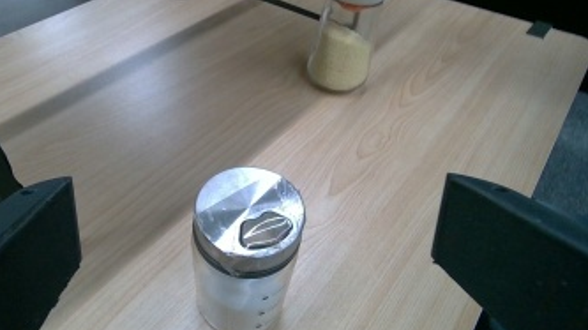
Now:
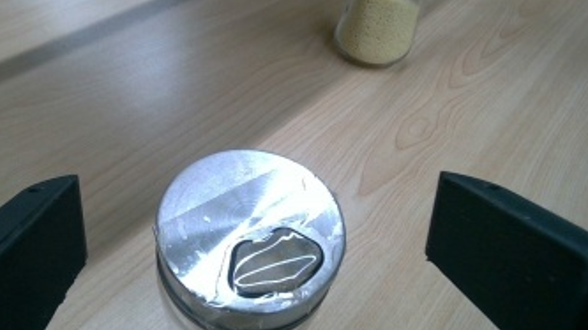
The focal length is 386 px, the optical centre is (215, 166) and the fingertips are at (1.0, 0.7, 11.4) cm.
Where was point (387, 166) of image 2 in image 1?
[351, 172]
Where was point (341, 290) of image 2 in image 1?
[318, 263]
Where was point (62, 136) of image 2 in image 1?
[97, 163]
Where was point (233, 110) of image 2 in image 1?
[230, 134]
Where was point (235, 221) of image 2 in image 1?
[240, 209]
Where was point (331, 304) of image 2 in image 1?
[310, 273]
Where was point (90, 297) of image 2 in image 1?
[136, 280]
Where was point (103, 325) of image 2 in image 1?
[147, 299]
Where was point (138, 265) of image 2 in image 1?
[168, 256]
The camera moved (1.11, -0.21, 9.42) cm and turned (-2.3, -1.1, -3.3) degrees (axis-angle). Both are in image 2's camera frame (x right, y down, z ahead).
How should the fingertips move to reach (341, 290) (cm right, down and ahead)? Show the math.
Match in image 1: (318, 263)
Lens distortion: small
With the camera's turn undone = (318, 263) rotated by (2.3, 1.1, 3.3) degrees = (320, 253)
Shift in y = 253 - 290 = -37 px
Pixels from centre = 253 - 166 = 87 px
Depth = (focal length · move down - pixels from centre · move ahead) / shift = (386 · (-0.21) - 87 · 9.42) / (-37) = (-81.06 - 819.54) / (-37) = -900.6 / (-37) = 24.3 cm
Right of the camera = (x - centre x) · depth / focal length = (341 - 215) · 24.3 / 386 = 7.9 cm
Down from the camera = (y - centre y) · depth / focal length = (290 - 166) · 24.3 / 386 = 7.8 cm
From the fingertips = (right, down, depth) - fingertips = (7.9, 7.8, 24.3) - (1.0, 0.7, 11.4) = (6.9, 7.1, 12.9) cm
Between the fingers? no
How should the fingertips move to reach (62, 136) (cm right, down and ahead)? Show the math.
Match in image 1: (97, 163)
Lens distortion: small
With the camera's turn undone = (97, 163) rotated by (2.3, 1.1, 3.3) degrees = (106, 141)
Shift in x = 106 - 62 = 44 px
Pixels from centre = 106 - 215 = -109 px
Depth = (focal length · move right - pixels from centre · move ahead) / shift = (386 · 1.11 - (-109) · 9.42) / 44 = (428.46 - (-1026.78)) / 44 = 1455.24 / 44 = 33.1 cm
Right of the camera = (x - centre x) · depth / focal length = (62 - 215) · 33.1 / 386 = -13.1 cm
Down from the camera = (y - centre y) · depth / focal length = (136 - 166) · 33.1 / 386 = -2.6 cm
From the fingertips = (right, down, depth) - fingertips = (-13.1, -2.6, 33.1) - (1.0, 0.7, 11.4) = (-14.1, -3.3, 21.7) cm
Between the fingers? no
